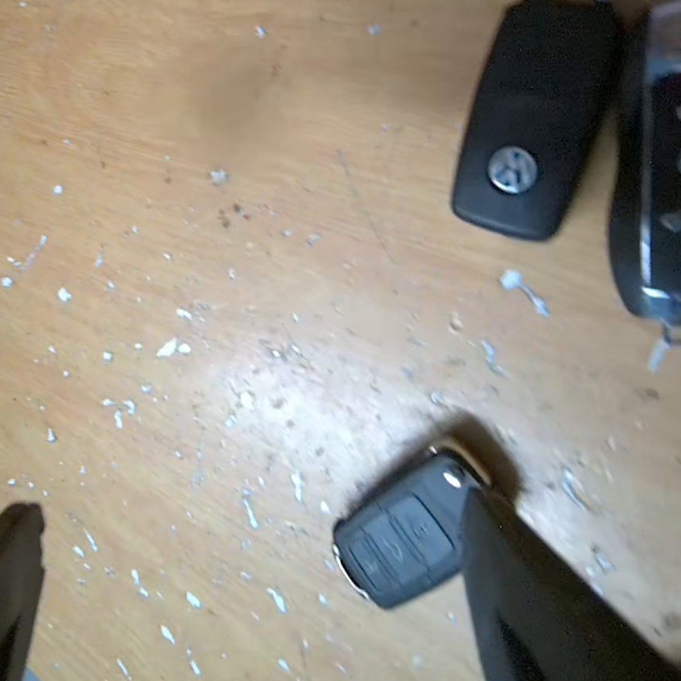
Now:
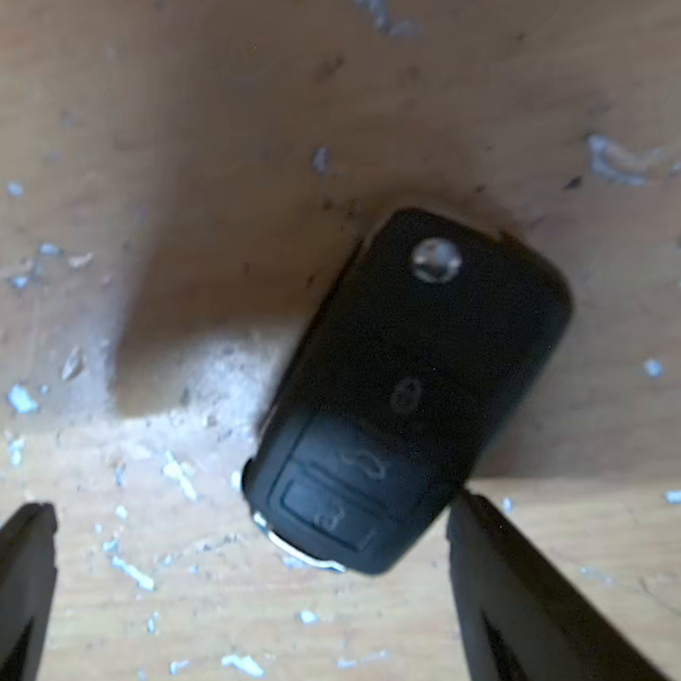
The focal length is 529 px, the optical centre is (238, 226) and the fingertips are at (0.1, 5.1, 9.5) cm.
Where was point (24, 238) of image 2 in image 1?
[288, 338]
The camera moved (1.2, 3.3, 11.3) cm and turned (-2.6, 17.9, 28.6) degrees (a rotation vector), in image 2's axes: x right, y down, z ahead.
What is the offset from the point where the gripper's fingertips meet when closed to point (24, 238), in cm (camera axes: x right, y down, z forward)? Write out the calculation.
Same point in image 1: (288, 338)
Lens distortion: small
Corrected for the turn = (288, 338) rotated by (2.6, -17.9, -28.6) degrees = (170, 318)
Shift in x = 170 - 24 = 146 px
Pixels from centre = 170 - 238 = -68 px
Depth = (focal length · move right - pixels from centre · move ahead) / shift = (529 · 1.2 - (-68) · 11.3) / 146 = (634.8 - (-768.4)) / 146 = 1403.2 / 146 = 9.6 cm
Right of the camera = (x - centre x) · depth / focal length = (24 - 238) · 9.6 / 529 = -3.9 cm
Down from the camera = (y - centre y) · depth / focal length = (238 - 226) · 9.6 / 529 = 0.2 cm
Offset = (right, down, depth) - fingertips = (-3.9, 0.2, 9.6) - (0.1, 5.1, 9.5) = (-4.0, -4.9, 0.1) cm
Is that point where the fingertips would close? no
